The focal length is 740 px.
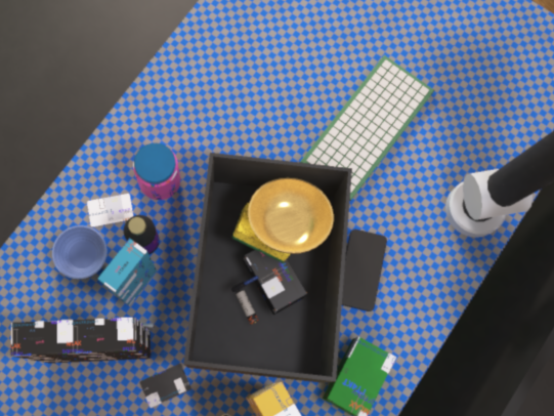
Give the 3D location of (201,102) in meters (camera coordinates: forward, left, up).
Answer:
(1.540, 0.159, 0.219)

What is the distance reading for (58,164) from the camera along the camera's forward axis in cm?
226.9

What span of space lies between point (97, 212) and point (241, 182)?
29.4cm

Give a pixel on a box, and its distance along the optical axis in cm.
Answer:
(274, 281), 138.6 cm

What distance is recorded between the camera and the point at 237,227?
1.36 metres

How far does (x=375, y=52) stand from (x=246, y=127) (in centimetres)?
32.5

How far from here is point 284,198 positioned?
1.39 metres

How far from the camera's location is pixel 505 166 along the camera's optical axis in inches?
50.71

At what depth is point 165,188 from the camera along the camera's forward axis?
1405 mm

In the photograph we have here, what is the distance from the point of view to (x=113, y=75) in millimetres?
2355

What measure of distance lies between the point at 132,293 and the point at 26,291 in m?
0.22

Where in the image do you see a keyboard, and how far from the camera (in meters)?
(371, 122), 1.543 meters

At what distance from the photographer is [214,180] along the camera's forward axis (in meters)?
1.49

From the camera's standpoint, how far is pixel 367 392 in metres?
1.35

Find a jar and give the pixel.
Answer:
(157, 171)

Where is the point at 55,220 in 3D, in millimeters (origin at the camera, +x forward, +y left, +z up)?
(1456, 443, -25)
